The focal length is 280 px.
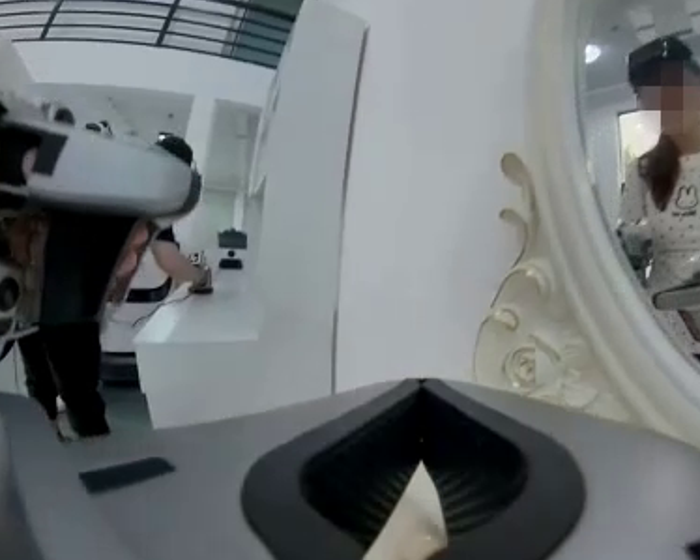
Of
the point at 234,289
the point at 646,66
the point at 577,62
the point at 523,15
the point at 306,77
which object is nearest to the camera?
the point at 646,66

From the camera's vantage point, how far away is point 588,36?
16.1 cm

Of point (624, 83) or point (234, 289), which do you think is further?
point (234, 289)

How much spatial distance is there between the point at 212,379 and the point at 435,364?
2.319 ft

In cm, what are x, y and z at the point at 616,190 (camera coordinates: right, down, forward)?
(23.8, -7.6, 17.5)

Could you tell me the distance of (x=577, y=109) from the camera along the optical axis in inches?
7.27

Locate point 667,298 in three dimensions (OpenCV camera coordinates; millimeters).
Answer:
(253, 27, 143)

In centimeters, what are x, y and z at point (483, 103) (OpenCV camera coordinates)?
(17.7, -24.3, 31.2)

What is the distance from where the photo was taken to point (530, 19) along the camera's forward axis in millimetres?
202

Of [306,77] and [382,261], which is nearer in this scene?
[382,261]

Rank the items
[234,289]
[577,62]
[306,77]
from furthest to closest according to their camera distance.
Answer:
[234,289] > [306,77] > [577,62]

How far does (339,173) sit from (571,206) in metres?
0.80

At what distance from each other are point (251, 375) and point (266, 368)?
0.05 meters

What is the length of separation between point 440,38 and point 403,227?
385mm

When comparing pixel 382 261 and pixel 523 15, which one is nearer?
pixel 523 15

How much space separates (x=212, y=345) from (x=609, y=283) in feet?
3.04

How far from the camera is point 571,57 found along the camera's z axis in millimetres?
174

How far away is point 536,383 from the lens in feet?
0.78

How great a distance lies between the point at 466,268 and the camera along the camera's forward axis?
0.36 metres

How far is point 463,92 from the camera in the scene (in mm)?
349

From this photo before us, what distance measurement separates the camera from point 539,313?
0.784ft

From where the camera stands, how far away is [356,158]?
82.5cm

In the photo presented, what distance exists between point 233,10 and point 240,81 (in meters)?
1.07
